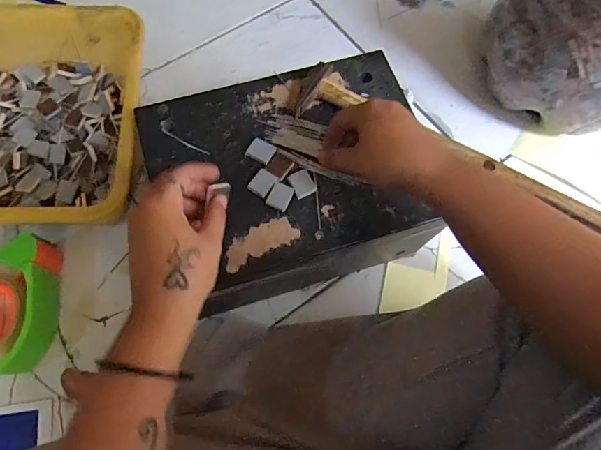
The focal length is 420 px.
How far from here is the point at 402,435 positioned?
1.175 ft

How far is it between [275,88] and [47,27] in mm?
308

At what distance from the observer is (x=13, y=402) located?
439 millimetres

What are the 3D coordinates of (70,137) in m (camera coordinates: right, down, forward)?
(-0.292, -0.112, 0.504)

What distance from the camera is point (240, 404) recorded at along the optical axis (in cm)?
37.7

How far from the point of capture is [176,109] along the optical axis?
426mm

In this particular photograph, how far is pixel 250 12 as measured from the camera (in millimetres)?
649

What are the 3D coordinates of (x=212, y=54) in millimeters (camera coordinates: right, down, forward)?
(-134, -257, 612)

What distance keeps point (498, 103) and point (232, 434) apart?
0.548 metres

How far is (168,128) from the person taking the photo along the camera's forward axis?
0.416m

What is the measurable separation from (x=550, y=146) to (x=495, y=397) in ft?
1.342

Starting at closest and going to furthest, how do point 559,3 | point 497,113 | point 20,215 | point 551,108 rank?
point 20,215
point 559,3
point 551,108
point 497,113

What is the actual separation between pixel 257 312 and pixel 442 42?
0.498 m

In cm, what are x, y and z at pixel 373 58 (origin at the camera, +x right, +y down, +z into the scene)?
(7.8, -18.3, 46.4)

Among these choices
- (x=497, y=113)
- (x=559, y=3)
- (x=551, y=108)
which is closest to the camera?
(x=559, y=3)

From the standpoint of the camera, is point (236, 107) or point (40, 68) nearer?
point (236, 107)

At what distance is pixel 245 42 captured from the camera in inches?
24.50

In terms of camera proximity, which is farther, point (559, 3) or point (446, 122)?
point (446, 122)

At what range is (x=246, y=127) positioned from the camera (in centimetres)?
42.1

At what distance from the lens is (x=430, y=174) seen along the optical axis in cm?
30.6

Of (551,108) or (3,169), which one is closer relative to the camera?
(3,169)

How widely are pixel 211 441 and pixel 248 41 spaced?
0.536 m

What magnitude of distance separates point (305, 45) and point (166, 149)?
1.071 feet
